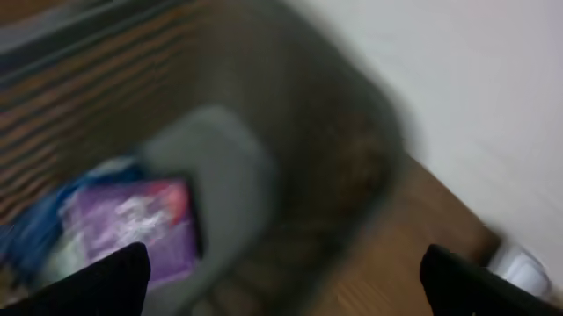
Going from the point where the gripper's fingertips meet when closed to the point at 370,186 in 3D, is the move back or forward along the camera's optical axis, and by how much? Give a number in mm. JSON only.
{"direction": "forward", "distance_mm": 201}

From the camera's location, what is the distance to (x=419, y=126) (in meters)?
0.562

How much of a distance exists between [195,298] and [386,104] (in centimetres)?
34.6

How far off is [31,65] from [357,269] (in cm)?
50.9

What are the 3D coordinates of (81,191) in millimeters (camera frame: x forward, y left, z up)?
(327, 234, -38)

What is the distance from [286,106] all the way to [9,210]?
0.340m

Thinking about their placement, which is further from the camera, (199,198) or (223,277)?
(199,198)

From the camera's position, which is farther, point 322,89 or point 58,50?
point 322,89

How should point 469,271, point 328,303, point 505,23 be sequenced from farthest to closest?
point 328,303 → point 505,23 → point 469,271

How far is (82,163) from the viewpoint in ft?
1.124

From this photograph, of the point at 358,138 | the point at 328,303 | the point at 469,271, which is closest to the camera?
the point at 469,271

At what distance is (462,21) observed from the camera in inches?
15.53

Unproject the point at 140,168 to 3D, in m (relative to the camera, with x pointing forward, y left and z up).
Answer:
(0.407, 0.205, -0.015)

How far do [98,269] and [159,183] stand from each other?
0.298m

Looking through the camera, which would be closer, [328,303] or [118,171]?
[118,171]

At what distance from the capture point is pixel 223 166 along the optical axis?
463 millimetres

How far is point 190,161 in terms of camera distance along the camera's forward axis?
449mm

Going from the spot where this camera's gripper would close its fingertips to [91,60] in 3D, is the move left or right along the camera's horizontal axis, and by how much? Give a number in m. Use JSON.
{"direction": "left", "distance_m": 0.163}

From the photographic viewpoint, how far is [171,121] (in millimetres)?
426

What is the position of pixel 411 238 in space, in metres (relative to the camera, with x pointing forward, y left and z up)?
(0.554, -0.249, -0.156)

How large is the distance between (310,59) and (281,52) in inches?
1.47

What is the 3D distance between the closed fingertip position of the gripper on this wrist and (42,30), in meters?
0.233

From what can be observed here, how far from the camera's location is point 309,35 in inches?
11.35

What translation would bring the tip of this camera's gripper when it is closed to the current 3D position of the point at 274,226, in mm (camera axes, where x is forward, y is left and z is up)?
(349, 13, -71)

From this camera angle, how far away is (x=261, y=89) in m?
0.390

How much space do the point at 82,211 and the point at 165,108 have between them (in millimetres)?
160

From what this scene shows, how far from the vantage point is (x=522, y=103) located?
1.347 ft
